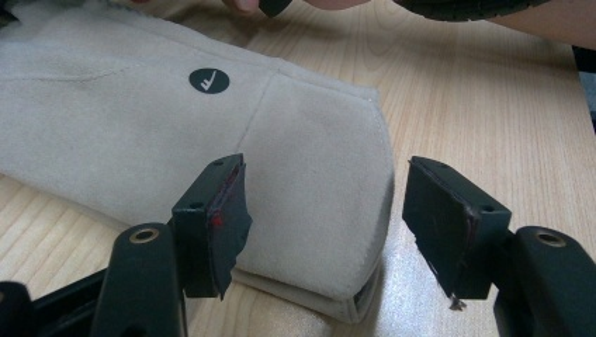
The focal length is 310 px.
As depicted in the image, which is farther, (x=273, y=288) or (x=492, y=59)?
(x=492, y=59)

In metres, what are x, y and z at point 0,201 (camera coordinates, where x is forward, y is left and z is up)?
(0.112, 0.110, -0.012)

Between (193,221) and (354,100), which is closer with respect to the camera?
(193,221)

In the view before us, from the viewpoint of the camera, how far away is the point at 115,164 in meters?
0.109

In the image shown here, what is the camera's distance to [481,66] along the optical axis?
18.8cm

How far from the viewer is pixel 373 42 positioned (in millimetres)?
190

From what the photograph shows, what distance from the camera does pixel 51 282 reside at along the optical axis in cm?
9.9

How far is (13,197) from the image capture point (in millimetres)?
112

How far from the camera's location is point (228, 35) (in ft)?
0.588

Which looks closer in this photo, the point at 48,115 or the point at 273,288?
the point at 273,288

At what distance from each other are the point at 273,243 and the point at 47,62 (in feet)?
0.390

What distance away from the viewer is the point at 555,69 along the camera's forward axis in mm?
195

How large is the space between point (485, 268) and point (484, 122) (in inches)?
4.72

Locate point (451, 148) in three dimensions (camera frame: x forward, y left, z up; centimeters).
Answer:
(14.9, -7.5, 1.0)

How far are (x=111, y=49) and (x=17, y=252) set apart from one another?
97mm

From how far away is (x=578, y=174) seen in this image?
148 millimetres

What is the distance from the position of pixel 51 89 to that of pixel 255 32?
108 mm

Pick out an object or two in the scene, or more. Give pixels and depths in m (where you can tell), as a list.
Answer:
- black round badge (208, 80)
- beige glove (141, 132): 0.120 m
